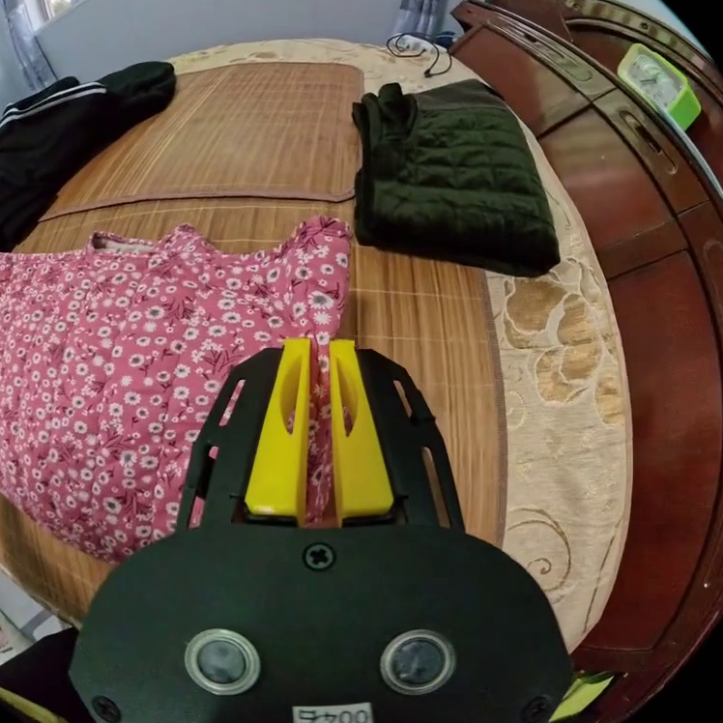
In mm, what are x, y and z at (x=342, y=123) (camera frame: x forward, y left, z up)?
(365, 19, 416)

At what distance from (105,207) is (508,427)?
658mm

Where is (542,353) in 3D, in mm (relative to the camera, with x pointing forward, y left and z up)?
(294, -222, 8)

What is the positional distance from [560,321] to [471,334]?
12.4cm

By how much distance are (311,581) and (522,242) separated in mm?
351

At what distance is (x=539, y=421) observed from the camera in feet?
0.93

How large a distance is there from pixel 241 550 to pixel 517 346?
34.3 cm

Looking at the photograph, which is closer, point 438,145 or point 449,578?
point 449,578

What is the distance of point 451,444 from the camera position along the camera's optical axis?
0.897ft

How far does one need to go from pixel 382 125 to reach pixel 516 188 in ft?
0.65

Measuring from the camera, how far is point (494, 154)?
27.3 cm

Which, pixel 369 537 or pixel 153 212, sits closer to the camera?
pixel 369 537

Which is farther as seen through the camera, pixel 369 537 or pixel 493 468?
pixel 493 468

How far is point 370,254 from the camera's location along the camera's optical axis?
0.31m

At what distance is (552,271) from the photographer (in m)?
0.31

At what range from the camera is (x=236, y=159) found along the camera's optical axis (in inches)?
12.43

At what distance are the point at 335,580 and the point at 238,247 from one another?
332 millimetres

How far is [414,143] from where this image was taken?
0.965ft

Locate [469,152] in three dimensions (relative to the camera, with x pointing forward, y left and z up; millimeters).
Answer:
(282, -152, 271)

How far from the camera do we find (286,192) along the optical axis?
1.021 feet

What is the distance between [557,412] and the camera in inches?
10.83
